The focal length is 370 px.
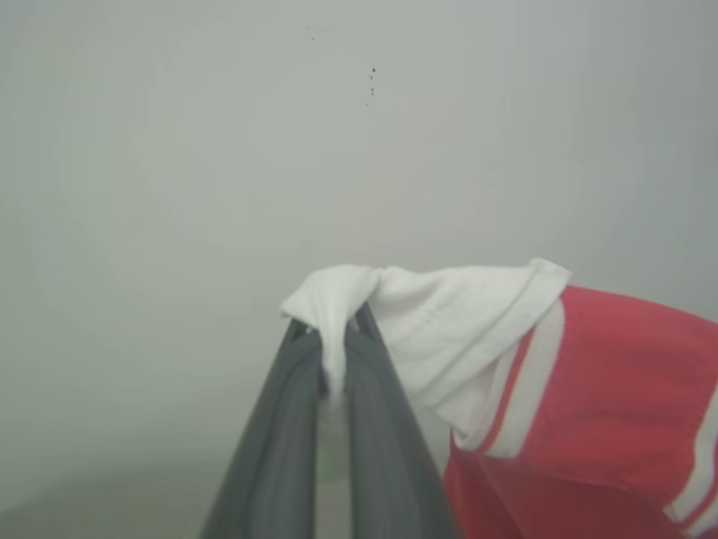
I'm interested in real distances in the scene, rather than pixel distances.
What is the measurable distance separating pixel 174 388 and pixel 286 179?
0.364m

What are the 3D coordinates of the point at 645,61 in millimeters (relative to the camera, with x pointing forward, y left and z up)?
(542, -435, 317)

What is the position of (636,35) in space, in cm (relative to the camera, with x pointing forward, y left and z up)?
(53.1, -41.7, 35.0)

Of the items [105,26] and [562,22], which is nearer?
[105,26]

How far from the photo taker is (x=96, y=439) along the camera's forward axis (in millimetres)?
561

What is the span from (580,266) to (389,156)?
1.234 feet

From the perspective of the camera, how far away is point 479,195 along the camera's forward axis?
21.91 inches

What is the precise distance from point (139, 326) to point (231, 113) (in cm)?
33.1

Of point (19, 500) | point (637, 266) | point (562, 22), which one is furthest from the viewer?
point (637, 266)

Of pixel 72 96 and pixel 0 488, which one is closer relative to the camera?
pixel 72 96

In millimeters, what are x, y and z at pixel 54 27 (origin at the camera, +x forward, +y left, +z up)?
(383, 352, 280)

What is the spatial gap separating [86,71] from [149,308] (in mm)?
321

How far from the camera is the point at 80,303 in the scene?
501mm

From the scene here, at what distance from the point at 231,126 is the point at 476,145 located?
0.346 m

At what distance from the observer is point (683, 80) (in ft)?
1.751

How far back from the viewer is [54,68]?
0.416 meters

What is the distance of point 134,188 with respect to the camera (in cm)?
47.3

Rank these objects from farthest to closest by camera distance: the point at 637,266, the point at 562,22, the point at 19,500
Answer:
1. the point at 637,266
2. the point at 562,22
3. the point at 19,500

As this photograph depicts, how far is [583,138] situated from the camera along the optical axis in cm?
56.2

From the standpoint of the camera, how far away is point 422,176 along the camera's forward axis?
0.533 meters

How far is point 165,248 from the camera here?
1.641 ft

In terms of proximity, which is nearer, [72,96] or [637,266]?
[72,96]

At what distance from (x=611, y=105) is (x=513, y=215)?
225mm
